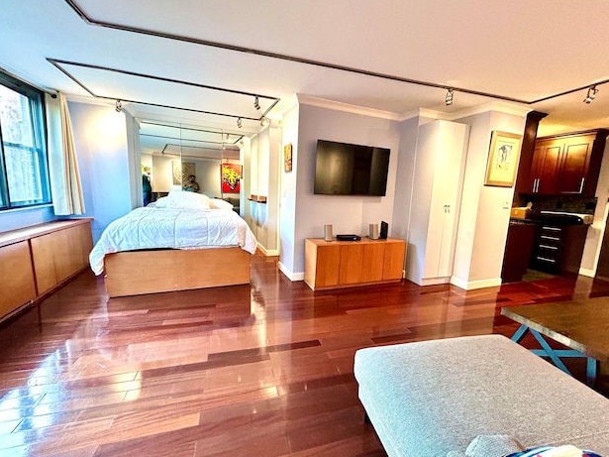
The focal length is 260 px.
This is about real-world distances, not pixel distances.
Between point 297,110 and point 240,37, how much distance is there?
137cm

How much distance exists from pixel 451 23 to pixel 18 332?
4109 millimetres

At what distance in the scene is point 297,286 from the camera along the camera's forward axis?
344 centimetres

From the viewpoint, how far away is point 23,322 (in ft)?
7.86

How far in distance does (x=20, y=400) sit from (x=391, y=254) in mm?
3593

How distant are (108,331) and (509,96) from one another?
4.77m

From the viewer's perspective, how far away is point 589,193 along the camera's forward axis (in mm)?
4119

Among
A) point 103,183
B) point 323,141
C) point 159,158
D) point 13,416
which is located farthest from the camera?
point 159,158

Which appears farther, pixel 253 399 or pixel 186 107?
pixel 186 107

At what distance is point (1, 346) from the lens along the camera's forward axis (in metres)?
2.05

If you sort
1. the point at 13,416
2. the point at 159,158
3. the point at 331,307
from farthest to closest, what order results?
the point at 159,158 → the point at 331,307 → the point at 13,416

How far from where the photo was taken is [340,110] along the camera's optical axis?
3507 mm

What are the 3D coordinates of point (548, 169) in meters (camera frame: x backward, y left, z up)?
(-4.45, -4.21, 1.02)

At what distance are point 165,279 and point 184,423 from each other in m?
2.01

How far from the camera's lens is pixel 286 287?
3400mm

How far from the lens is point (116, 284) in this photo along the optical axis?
9.64ft

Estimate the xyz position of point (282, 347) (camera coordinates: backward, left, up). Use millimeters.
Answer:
(-2139, 178, -975)

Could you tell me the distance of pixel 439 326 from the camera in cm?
256

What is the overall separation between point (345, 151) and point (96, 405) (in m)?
3.40

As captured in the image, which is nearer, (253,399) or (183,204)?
(253,399)

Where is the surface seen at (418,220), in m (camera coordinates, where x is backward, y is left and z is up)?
(-3.66, -1.61, 0.11)

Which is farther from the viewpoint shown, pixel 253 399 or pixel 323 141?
pixel 323 141

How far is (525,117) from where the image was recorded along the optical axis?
336 centimetres
